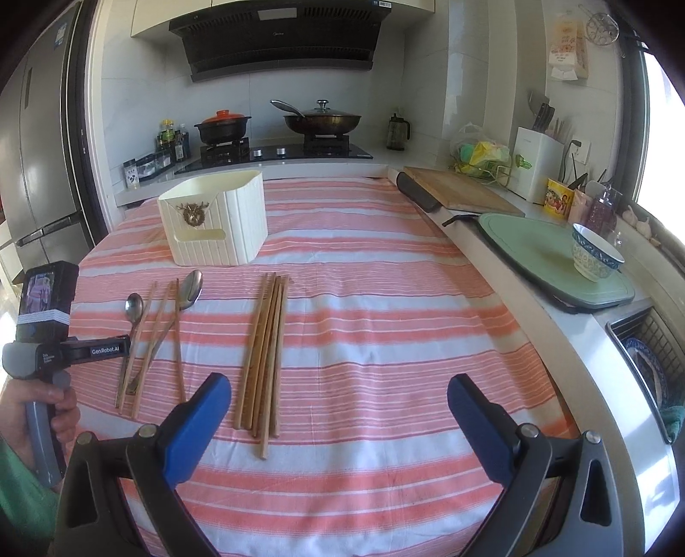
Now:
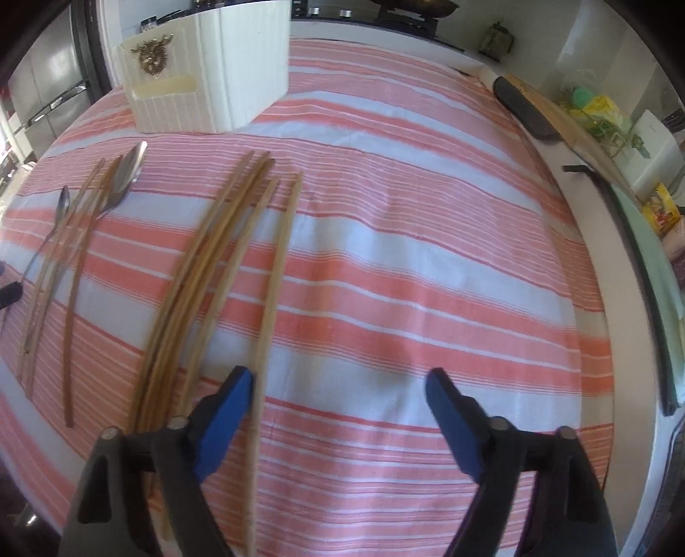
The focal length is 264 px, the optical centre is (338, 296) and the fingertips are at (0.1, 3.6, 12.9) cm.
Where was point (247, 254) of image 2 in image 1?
[286, 318]
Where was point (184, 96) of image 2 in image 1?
[216, 242]
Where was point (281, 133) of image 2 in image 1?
[277, 261]
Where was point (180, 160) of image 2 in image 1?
[223, 282]
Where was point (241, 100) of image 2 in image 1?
[250, 244]
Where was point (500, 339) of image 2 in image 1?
[416, 323]
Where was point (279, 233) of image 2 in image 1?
[296, 307]
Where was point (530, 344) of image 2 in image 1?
[436, 321]
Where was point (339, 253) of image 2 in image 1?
[326, 309]
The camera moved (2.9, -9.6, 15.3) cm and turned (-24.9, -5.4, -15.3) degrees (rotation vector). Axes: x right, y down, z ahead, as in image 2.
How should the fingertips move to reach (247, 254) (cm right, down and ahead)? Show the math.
Match in image 1: (286, 318)
Lens distortion: small
Corrected for the turn = (286, 318) rotated by (24.9, 5.4, 15.3) degrees = (321, 189)
Shift in x = 321 - 247 = 74 px
Pixels from centre = 321 - 338 = -17 px
Depth = (focal length * move right - pixels from centre * move ahead) / shift = (264 * 2.9 - (-17) * 15.3) / 74 = (765.6 - (-260.1)) / 74 = 1025.7 / 74 = 13.9 cm
Right of the camera: about -5.0 cm
Down from the camera: about -2.3 cm
Offset = (right, down, depth) - fingertips = (-5.0, -2.3, 13.9) - (0.1, 3.6, 12.9) = (-5.1, -5.9, 1.0) cm
Is that point where the fingertips would close? no
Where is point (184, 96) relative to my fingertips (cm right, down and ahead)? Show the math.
Match in image 1: (216, 242)
Lens distortion: too large to triangulate
Estimated depth: about 14.9 cm
Right of the camera: about -13.4 cm
Down from the camera: about -17.3 cm
Offset = (right, down, depth) - fingertips = (-13.4, -17.3, 14.9) - (0.1, 3.6, 12.9) = (-13.5, -20.9, 2.0) cm
Is that point where the fingertips would close? no
